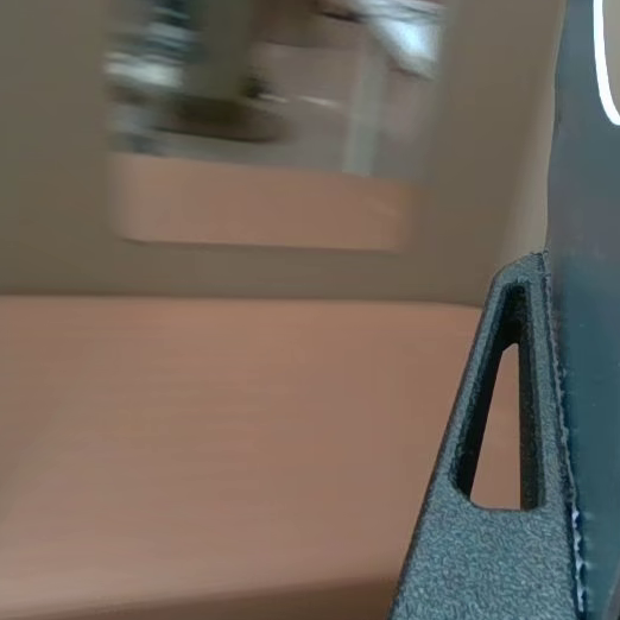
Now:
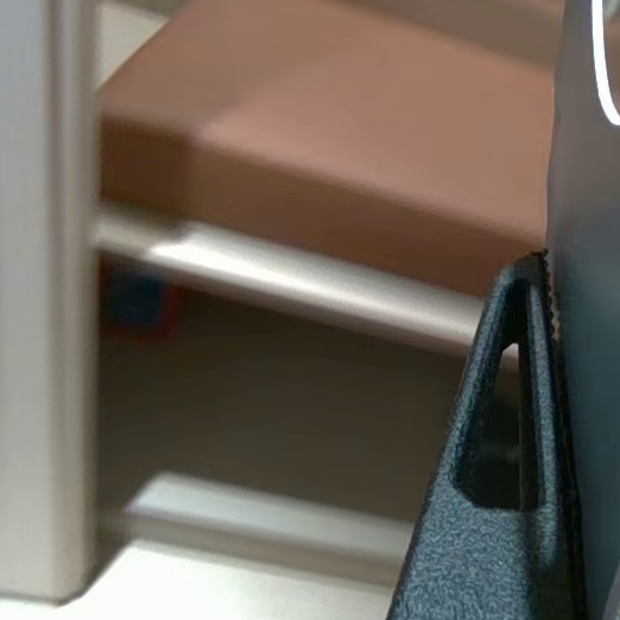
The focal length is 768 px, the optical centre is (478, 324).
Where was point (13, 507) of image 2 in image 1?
out of view
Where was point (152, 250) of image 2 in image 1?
out of view
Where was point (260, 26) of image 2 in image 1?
out of view
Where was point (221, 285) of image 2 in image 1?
out of view
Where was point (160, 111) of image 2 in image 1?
out of view
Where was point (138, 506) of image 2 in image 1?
out of view
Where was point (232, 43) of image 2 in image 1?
out of view
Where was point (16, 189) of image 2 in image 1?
out of view
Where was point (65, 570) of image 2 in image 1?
out of view
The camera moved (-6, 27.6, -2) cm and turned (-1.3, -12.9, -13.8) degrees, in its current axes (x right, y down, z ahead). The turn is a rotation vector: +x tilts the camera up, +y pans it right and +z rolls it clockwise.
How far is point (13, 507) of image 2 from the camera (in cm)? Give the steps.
Same point in image 1: out of view, so can't triangulate
Depth ≈ 72.7 cm
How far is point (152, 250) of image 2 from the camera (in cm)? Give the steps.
Same point in image 1: out of view, so can't triangulate
Depth ≈ 66.5 cm
